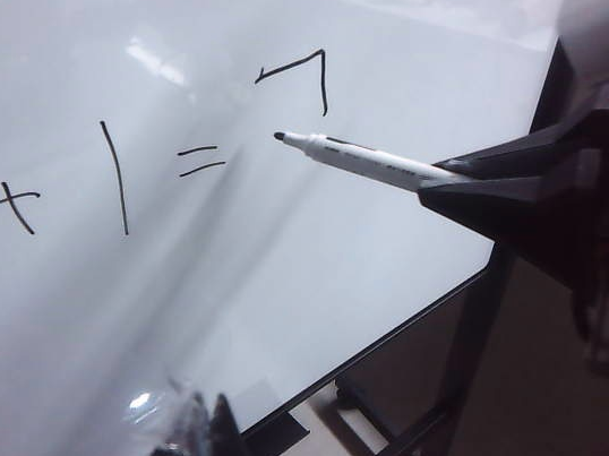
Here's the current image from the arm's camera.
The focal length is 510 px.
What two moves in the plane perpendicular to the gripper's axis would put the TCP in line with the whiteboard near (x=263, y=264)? The gripper should go 1.2 cm to the right and 14.1 cm down.
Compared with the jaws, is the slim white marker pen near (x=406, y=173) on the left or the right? From what I can see, right.
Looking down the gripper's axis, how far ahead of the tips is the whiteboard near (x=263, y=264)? Close to 24.8 cm.
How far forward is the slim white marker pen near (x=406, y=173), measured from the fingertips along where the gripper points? 17.0 cm in the pointing direction.
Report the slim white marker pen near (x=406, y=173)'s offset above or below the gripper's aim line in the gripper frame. The gripper should go 3.0 cm down.
